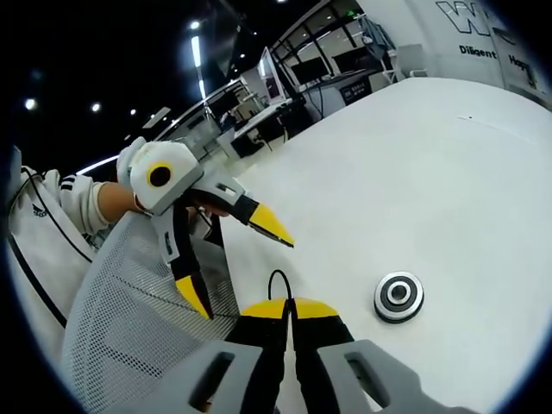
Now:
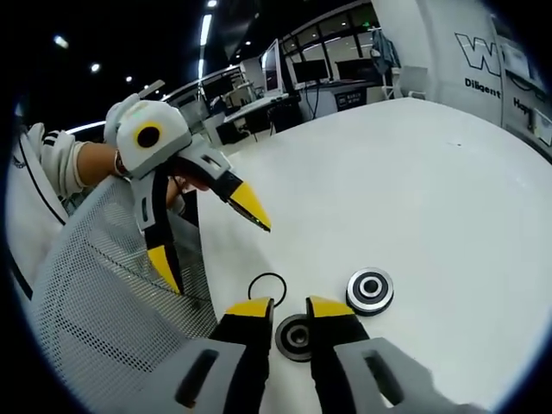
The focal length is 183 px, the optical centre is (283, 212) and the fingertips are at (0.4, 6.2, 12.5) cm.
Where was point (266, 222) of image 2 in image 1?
[289, 239]
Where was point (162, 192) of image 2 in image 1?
[183, 223]
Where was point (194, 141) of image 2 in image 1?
[206, 172]
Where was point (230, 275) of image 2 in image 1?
[260, 289]
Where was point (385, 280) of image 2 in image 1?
[414, 284]
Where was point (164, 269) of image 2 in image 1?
[192, 298]
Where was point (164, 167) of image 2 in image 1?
[181, 200]
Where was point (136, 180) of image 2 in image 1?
[156, 216]
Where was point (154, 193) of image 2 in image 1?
[175, 225]
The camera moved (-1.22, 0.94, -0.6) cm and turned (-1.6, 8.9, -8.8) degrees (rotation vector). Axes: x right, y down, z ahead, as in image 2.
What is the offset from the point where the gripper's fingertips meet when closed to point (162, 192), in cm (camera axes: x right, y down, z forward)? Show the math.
Match in image 1: (183, 223)
Lens distortion: too large to triangulate
Estimated depth ≈ 16.8 cm
Right of the camera ≈ -13.2 cm
Down from the camera ≈ -2.1 cm
Offset = (right, down, depth) - fingertips = (-13.2, -2.1, 16.8) - (0.4, 6.2, 12.5) = (-13.6, -8.3, 4.3) cm
If I closed now, would that point be between the fingertips? no
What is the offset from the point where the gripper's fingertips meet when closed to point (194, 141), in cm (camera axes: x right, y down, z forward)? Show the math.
Match in image 1: (206, 172)
Lens distortion: too large to triangulate
Estimated depth ≈ 17.3 cm
Right of the camera ≈ -9.7 cm
Down from the camera ≈ -7.7 cm
Offset = (right, down, depth) - fingertips = (-9.7, -7.7, 17.3) - (0.4, 6.2, 12.5) = (-10.1, -13.9, 4.8) cm
If I closed now, would that point be between the fingertips? no
